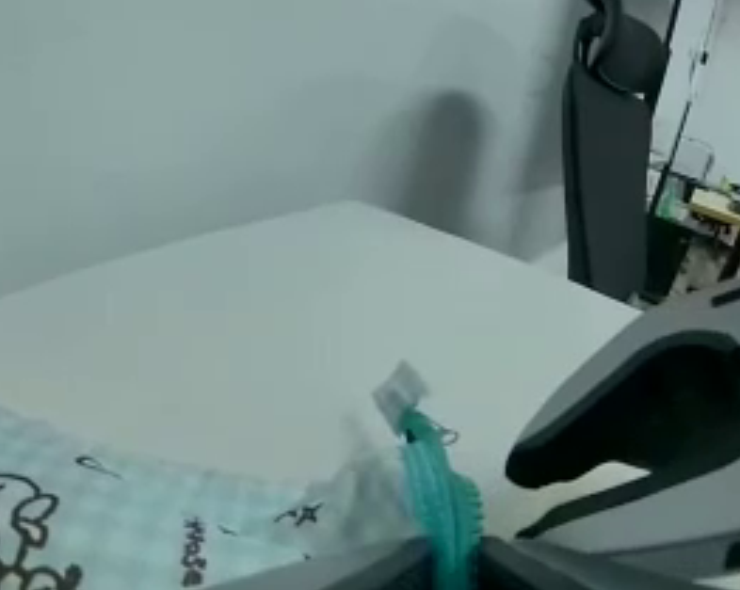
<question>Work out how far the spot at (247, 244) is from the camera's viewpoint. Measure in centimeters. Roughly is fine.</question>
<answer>Somewhere near 43 cm.</answer>
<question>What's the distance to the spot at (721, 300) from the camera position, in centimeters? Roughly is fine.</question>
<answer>I'd estimate 12 cm.</answer>
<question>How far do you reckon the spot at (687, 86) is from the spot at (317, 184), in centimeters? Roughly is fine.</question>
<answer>Roughly 173 cm.</answer>
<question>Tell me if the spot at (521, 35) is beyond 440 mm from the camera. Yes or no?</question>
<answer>yes</answer>
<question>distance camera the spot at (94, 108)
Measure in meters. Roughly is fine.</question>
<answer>Estimated at 0.38 m.</answer>
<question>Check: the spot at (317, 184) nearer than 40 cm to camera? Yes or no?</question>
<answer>no</answer>
